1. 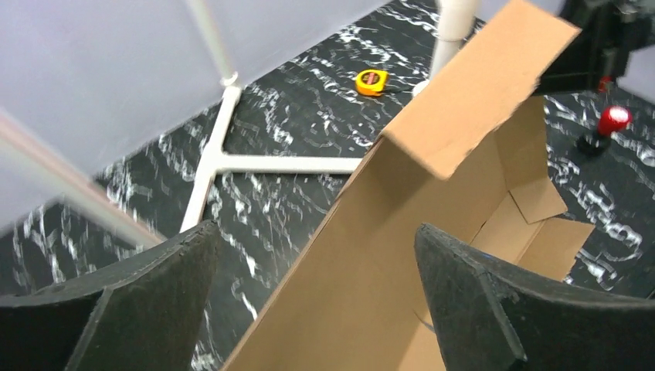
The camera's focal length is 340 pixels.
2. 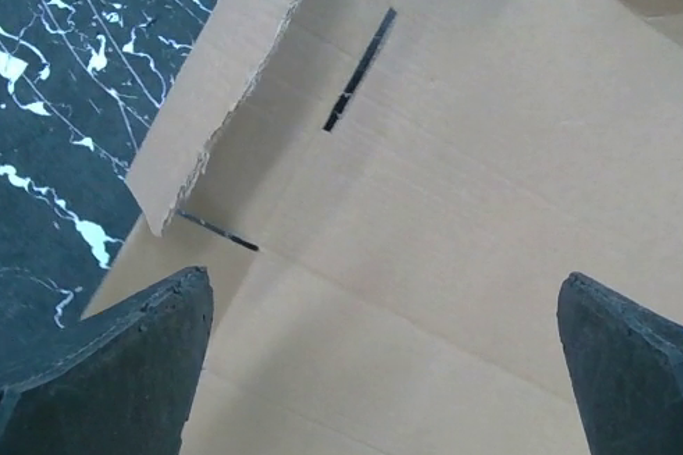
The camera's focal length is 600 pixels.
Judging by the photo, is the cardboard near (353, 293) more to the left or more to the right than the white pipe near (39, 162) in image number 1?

right

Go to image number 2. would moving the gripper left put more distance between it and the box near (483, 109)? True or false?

true

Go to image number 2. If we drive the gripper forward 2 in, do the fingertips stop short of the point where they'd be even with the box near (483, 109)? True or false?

true

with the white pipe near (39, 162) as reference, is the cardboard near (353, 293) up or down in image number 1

down

